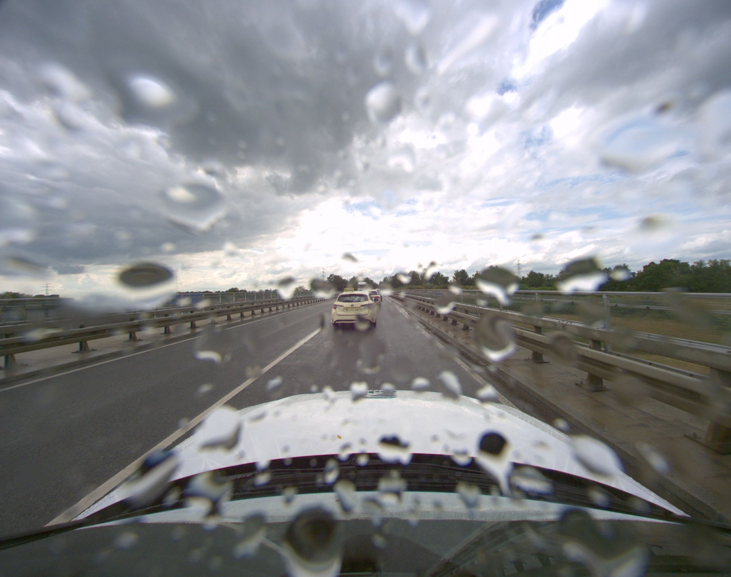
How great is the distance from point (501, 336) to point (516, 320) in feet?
1.45

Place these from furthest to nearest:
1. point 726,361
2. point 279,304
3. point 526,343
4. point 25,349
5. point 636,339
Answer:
1. point 726,361
2. point 279,304
3. point 25,349
4. point 526,343
5. point 636,339

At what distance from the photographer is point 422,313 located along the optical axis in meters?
15.3

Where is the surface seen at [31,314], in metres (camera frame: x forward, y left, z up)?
(35.52, 44.08, -3.60)

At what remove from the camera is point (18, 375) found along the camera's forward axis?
4.91 m

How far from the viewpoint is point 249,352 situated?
262 inches

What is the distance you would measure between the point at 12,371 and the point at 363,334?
7902 millimetres

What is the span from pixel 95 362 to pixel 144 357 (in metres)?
0.87

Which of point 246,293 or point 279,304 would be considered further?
point 246,293

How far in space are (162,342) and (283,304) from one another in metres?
12.3

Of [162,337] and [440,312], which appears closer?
[162,337]

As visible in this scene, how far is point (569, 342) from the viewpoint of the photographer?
3.77 m

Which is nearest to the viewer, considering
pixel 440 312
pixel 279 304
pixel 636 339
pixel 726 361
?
pixel 636 339

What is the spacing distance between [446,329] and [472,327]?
87cm

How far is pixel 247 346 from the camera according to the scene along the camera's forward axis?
293 inches

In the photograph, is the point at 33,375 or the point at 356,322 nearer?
the point at 33,375

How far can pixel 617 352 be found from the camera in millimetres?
35367

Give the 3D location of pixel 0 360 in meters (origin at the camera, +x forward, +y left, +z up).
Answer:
(5.96, 8.06, -1.58)

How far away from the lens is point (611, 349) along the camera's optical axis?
1405 inches

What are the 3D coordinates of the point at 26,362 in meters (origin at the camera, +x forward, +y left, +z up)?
(5.72, 7.19, -1.57)

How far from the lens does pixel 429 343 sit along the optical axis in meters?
7.44

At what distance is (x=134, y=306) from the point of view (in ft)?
139

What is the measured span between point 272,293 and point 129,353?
69.2 ft
